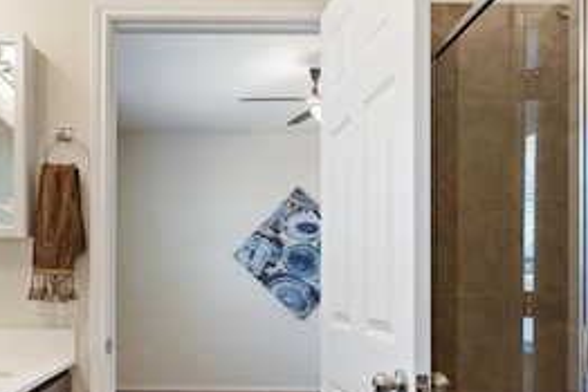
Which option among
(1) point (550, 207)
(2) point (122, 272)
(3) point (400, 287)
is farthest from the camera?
(2) point (122, 272)

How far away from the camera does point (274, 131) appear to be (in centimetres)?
622

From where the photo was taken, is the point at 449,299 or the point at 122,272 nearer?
the point at 449,299

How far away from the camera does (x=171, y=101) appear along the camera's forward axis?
5.19 m

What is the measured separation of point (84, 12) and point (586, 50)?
1.54 metres

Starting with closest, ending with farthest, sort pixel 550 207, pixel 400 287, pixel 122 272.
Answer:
pixel 400 287 → pixel 550 207 → pixel 122 272

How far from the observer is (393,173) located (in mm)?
1433

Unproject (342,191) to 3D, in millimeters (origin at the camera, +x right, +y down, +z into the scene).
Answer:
(130, -1, 1833)

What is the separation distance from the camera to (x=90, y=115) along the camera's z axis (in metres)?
2.07

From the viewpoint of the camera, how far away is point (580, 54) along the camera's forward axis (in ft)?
5.76

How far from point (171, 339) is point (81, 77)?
4221 millimetres

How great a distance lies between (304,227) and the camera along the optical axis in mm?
6155

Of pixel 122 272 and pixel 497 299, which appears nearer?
pixel 497 299

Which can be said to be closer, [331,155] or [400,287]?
[400,287]

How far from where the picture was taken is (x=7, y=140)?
196 cm

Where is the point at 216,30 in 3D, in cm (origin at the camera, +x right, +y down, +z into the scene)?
(-29, -57, 223)

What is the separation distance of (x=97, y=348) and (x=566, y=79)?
1.63 metres

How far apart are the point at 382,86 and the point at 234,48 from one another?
270 cm

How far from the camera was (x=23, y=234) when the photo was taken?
1918 mm

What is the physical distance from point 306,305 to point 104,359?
4.22 metres

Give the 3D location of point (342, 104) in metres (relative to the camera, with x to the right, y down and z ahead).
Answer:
(0.13, -0.25, 1.87)

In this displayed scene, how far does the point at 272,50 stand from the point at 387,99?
2769 mm

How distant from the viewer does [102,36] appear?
6.92 feet
